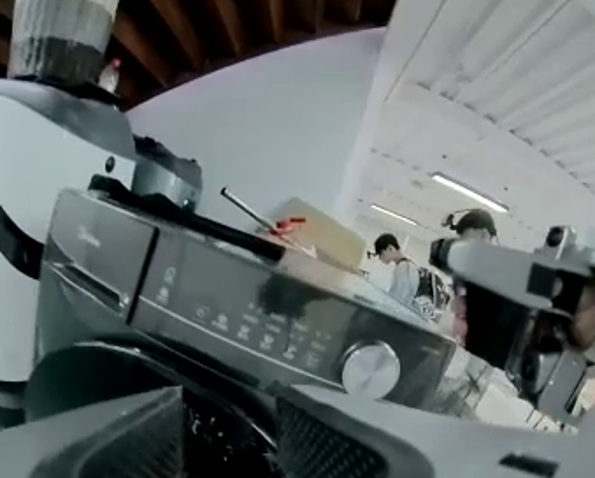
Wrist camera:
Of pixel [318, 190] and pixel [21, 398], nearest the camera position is pixel [21, 398].
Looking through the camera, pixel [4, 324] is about 0.39 m away.
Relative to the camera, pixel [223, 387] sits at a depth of 0.28 m.
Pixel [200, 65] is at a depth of 1.60 m.
